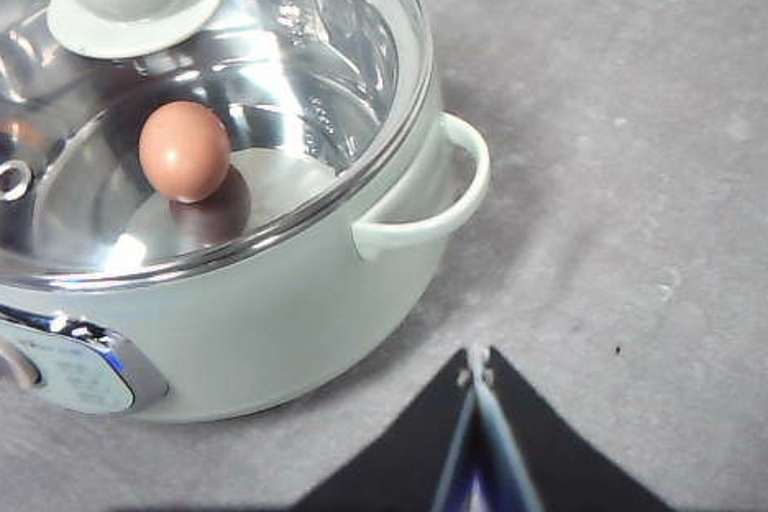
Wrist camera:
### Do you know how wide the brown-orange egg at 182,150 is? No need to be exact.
4 cm.

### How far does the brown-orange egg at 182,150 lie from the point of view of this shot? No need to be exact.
36 cm.

